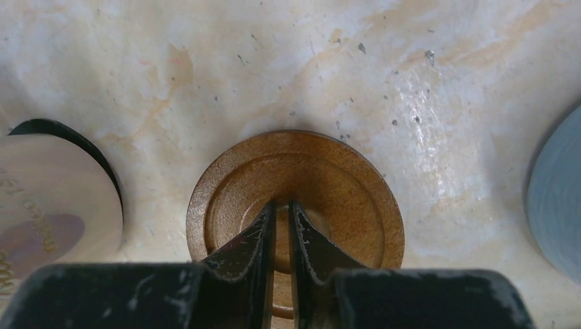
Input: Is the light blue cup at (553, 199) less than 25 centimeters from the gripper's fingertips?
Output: Yes
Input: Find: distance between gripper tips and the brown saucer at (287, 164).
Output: Estimated at 1 inch.
